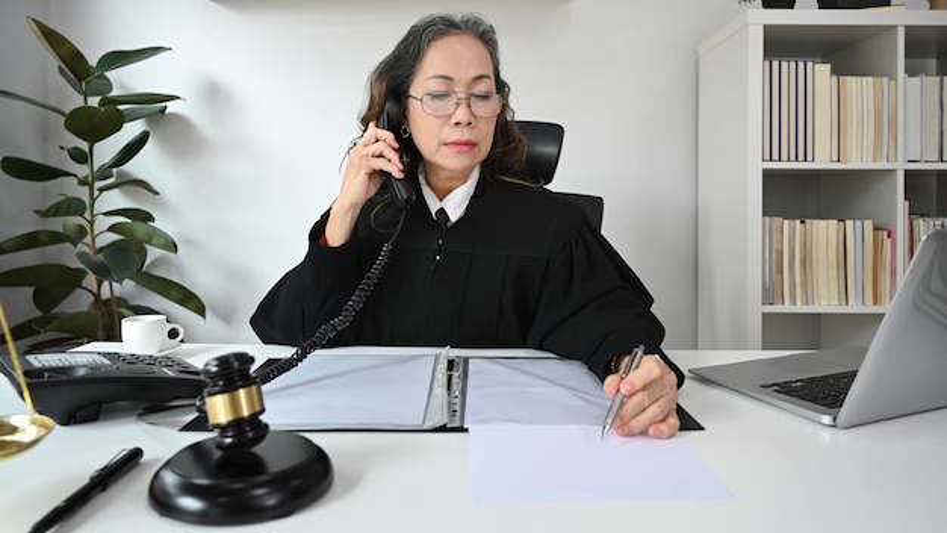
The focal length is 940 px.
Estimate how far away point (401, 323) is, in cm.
155.5
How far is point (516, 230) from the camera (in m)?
1.59
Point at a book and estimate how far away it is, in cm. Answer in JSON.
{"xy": [767, 109], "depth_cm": 228.7}
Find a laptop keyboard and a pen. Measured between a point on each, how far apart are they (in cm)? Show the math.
Laptop keyboard: at (817, 388), depth ≈ 114.0 cm
Pen: at (619, 394), depth ≈ 101.8 cm
Gap across the image ≈ 26.0 cm
Depth gap = 114.0 - 101.8 = 12.2 cm
Distance = √(gap across the image² + depth gap²) = √(26.0² + 12.2²) = 28.7 cm
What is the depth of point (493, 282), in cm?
155.8
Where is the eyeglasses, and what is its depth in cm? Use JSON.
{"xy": [454, 99], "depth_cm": 157.4}
